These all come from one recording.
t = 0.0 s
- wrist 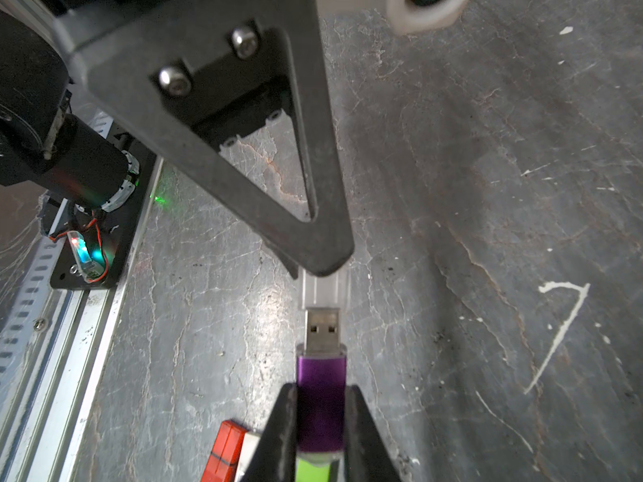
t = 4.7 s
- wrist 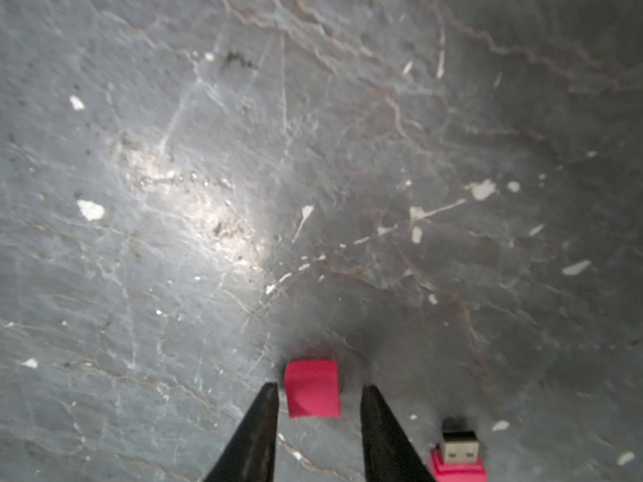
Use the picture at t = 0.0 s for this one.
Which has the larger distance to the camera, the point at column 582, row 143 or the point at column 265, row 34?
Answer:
the point at column 582, row 143
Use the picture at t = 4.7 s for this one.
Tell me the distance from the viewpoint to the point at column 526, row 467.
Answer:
11.1 centimetres
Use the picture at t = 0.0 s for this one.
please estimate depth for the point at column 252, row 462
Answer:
6.7 centimetres
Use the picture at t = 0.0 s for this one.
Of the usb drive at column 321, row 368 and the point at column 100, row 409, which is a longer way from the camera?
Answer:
the point at column 100, row 409
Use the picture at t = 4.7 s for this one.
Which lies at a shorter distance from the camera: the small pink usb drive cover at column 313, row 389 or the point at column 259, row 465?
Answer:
the point at column 259, row 465
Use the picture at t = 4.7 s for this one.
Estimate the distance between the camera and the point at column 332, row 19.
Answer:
6.4 centimetres
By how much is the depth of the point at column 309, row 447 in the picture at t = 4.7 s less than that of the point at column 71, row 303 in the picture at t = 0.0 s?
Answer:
13.3 centimetres
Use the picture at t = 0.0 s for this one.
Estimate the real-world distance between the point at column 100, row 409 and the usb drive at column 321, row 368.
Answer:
21.4 centimetres
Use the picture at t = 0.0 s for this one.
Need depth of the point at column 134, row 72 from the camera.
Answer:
6.8 centimetres
